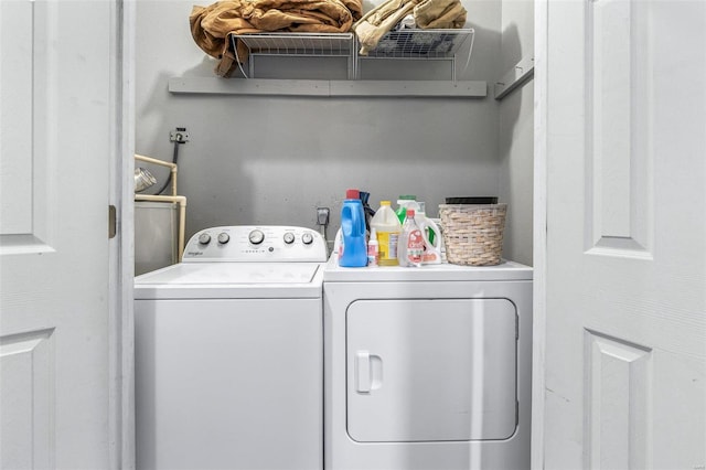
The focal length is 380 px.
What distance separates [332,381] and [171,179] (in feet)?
4.83

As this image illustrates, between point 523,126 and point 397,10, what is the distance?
0.80m

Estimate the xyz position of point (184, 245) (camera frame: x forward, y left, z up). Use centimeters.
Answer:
(211, 93, -6)

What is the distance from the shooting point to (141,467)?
123 cm

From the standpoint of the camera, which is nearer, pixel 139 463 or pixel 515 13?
pixel 139 463

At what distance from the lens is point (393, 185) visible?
2.15 metres

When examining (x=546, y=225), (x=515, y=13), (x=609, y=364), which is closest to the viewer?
(x=609, y=364)

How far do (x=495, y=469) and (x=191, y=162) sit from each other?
204 centimetres

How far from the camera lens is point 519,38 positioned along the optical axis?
6.22 feet

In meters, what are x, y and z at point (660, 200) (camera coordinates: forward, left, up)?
(0.73, -0.59, 0.07)

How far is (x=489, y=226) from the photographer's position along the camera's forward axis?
1.39m

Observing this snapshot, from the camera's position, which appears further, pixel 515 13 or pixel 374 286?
pixel 515 13

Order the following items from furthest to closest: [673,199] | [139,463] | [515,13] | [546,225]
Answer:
1. [515,13]
2. [139,463]
3. [546,225]
4. [673,199]

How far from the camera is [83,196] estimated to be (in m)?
0.95

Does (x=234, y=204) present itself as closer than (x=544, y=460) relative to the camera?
No

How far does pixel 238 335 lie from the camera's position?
123 cm

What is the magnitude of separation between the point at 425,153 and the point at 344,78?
24.3 inches

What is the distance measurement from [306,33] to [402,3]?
17.9 inches

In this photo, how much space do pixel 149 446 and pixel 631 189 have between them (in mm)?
1517

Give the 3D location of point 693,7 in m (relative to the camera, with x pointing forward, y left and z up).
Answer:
(0.67, -0.60, 0.40)

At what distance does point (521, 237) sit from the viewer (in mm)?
1850

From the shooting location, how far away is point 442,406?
4.28ft

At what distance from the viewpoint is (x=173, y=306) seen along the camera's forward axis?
123 centimetres
